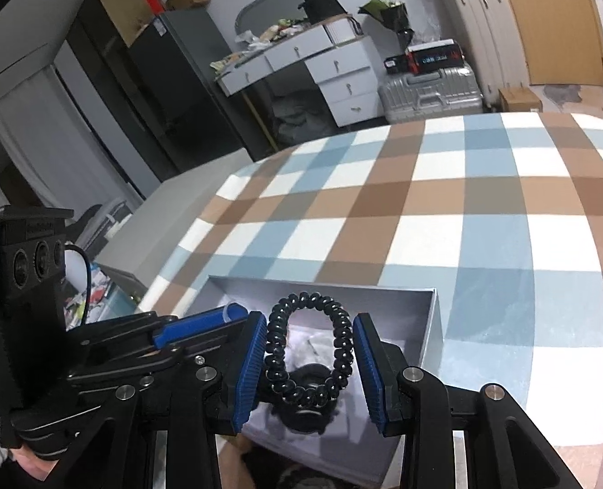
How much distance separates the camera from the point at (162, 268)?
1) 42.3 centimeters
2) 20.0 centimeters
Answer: 1)
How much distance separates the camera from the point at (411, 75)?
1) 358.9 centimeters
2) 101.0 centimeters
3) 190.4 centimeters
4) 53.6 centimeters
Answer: 2)
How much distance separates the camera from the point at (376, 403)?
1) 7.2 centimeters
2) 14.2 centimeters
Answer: 1)
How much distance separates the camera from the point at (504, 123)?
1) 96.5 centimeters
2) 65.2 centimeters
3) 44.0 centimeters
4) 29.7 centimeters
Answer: 4)
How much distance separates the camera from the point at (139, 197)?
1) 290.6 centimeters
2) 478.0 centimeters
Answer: 1)
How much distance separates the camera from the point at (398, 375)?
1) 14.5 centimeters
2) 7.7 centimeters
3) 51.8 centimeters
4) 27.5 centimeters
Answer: 2)
